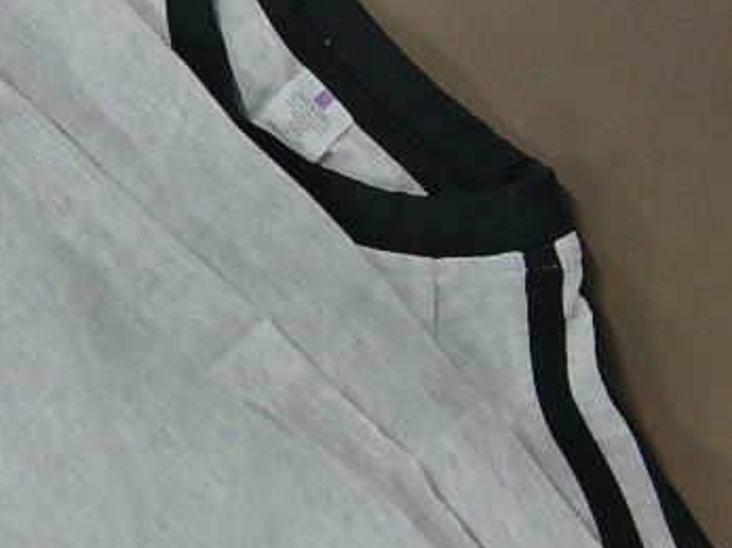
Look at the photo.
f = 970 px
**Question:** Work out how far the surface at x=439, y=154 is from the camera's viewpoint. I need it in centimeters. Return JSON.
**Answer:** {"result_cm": 31}

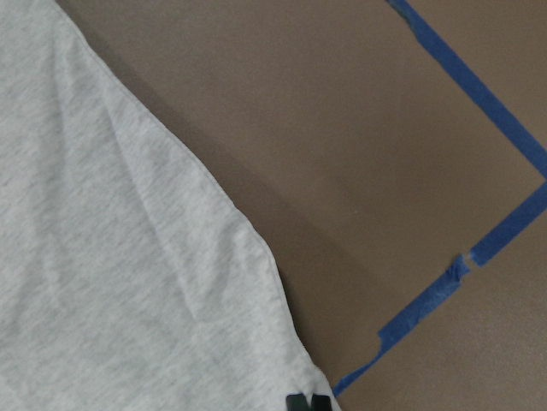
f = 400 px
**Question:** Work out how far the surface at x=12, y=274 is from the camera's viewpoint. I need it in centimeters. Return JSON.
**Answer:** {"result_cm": 20}

